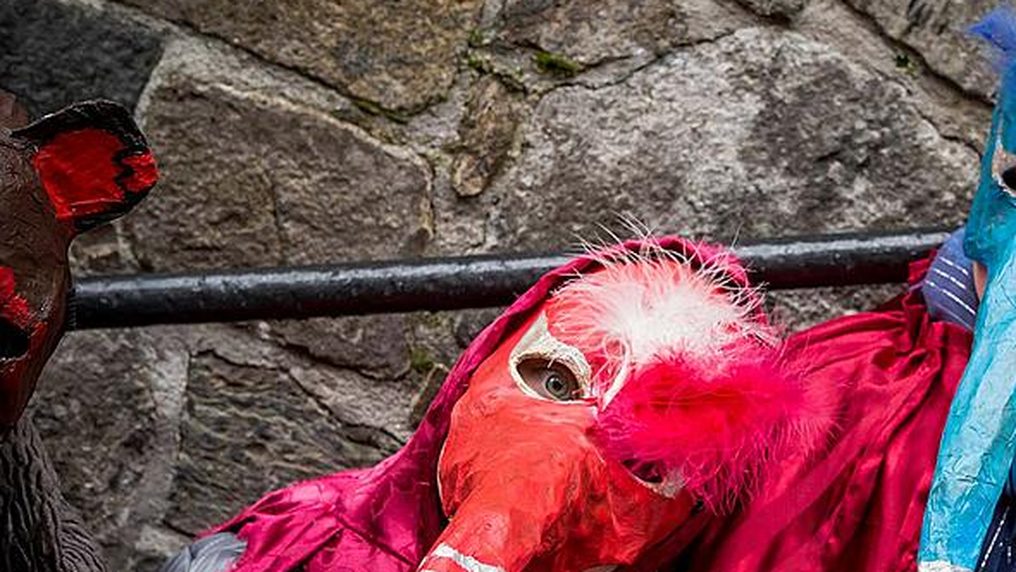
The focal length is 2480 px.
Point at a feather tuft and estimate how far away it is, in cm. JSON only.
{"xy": [715, 421], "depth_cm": 152.9}
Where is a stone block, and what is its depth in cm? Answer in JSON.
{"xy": [731, 150], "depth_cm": 185.4}
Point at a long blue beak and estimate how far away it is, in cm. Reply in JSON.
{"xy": [1006, 385], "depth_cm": 149.6}
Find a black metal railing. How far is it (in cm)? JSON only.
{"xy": [519, 274], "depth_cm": 164.5}
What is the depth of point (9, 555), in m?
1.432
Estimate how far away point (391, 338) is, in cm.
186.8
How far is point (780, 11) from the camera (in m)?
1.840
